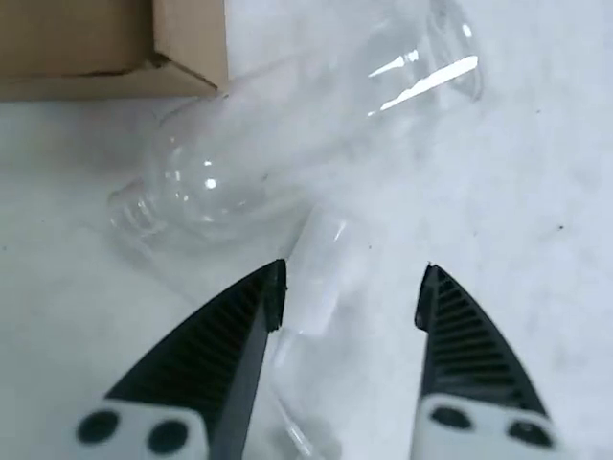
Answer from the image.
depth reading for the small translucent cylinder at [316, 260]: 15.9 centimeters.
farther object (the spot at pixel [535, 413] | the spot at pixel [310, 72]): The spot at pixel [310, 72].
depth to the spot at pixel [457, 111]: 15.1 centimeters.
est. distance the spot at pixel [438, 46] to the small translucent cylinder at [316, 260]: 8.6 centimeters.
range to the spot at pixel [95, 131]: 15.9 centimeters.
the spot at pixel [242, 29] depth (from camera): 15.1 centimeters.
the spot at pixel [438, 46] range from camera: 14.9 centimeters.
